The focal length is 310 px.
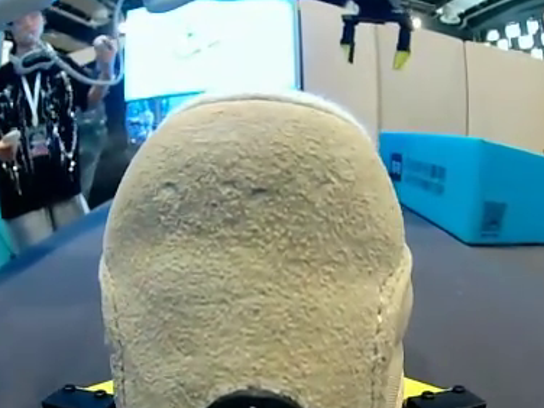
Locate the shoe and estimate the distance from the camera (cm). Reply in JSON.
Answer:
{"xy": [253, 268], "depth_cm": 5.5}

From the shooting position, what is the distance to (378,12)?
0.446 meters

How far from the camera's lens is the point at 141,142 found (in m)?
2.117

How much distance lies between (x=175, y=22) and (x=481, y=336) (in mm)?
2063

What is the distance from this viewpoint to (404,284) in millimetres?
62

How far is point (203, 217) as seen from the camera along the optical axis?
5.8 cm

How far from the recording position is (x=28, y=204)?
2.898 feet

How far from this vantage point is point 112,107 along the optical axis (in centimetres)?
206.6

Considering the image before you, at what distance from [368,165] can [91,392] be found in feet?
0.327

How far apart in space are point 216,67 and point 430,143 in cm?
158.5

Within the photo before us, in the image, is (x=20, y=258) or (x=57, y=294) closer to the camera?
(x=57, y=294)

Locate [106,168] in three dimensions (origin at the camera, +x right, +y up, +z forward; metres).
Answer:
(-1.287, 0.328, 2.144)

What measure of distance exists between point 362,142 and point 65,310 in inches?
10.26

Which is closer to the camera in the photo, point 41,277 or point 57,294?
point 57,294

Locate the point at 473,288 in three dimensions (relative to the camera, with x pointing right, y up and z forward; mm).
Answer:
(190, -70, 232)

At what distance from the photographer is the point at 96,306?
8.46 inches

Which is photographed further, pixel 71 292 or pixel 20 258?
pixel 20 258

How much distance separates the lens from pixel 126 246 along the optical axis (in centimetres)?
6.0
